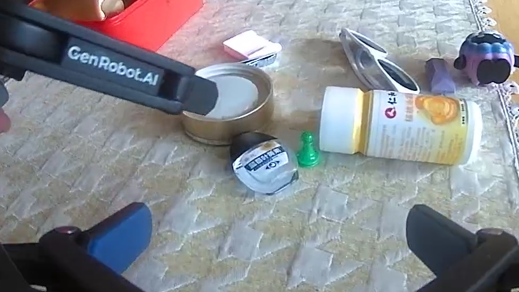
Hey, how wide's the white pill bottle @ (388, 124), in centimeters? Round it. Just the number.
4

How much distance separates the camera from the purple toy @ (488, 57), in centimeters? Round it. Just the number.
29

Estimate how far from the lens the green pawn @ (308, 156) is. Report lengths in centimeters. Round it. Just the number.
26

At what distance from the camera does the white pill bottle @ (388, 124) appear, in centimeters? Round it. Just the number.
24

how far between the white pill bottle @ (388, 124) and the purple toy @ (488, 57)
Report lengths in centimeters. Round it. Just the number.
13

